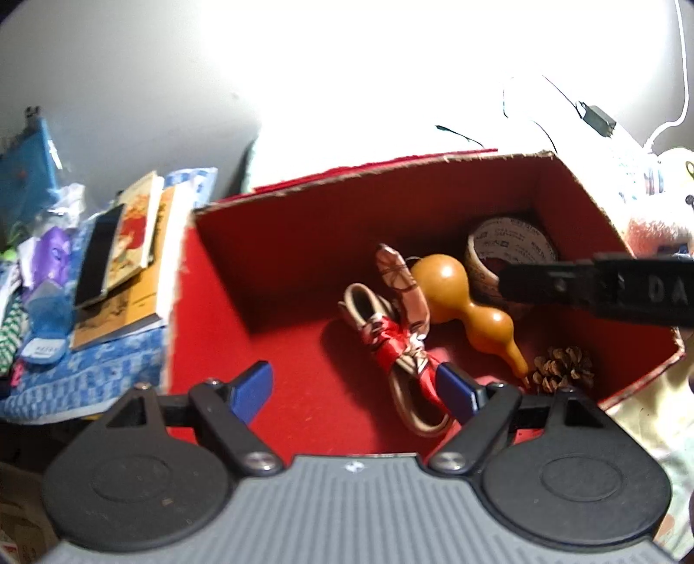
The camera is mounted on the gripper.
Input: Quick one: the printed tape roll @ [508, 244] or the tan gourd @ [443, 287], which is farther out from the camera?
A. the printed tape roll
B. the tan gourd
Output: A. the printed tape roll
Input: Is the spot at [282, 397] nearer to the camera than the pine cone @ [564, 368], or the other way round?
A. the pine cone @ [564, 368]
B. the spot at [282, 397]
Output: A. the pine cone @ [564, 368]
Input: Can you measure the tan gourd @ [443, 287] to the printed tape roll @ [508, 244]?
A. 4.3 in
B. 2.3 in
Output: A. 4.3 in
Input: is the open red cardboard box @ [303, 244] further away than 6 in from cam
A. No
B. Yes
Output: B. Yes
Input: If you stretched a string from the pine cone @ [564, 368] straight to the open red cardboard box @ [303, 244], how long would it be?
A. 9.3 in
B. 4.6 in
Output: A. 9.3 in
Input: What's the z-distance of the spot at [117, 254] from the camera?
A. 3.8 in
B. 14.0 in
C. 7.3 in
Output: B. 14.0 in
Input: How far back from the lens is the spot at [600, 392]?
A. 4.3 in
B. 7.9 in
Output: B. 7.9 in
